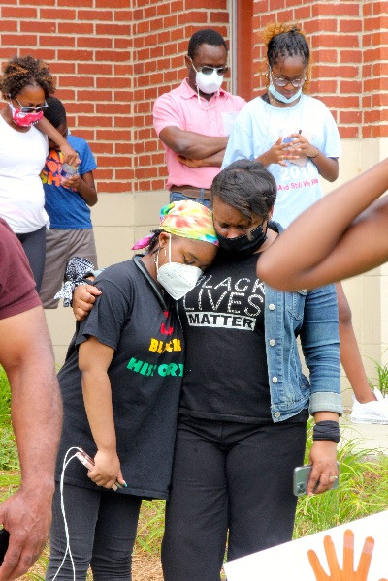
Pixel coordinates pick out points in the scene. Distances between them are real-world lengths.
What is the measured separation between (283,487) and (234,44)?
25.9 ft

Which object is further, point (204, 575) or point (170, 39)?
point (170, 39)

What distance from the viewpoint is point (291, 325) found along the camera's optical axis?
19.8 ft

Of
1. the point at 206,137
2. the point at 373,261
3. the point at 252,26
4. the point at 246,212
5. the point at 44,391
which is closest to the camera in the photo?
the point at 373,261

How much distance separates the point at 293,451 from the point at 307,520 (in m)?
2.34

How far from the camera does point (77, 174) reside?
39.0 ft

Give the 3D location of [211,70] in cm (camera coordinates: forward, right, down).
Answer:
(1070, 11, -136)

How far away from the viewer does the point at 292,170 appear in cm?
938

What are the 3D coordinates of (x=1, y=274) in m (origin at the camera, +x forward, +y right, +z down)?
(4.88, -0.54, -0.05)

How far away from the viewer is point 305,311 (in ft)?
20.4

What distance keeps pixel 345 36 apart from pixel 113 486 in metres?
6.12

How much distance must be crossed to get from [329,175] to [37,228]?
244 cm

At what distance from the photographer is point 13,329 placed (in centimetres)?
497

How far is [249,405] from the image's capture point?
6.05 metres

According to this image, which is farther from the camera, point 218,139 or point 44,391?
point 218,139

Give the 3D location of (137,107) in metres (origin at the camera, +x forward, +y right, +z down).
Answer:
(14.55, -0.48, -1.54)

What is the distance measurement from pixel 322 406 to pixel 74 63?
28.2 feet

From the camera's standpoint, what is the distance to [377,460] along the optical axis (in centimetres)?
924

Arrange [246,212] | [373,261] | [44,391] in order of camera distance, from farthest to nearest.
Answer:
[246,212]
[44,391]
[373,261]

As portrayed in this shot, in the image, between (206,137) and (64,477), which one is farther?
(206,137)

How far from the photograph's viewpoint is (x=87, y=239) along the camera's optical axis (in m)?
12.4

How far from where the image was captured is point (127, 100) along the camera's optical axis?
574 inches

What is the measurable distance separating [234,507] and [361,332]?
5452mm
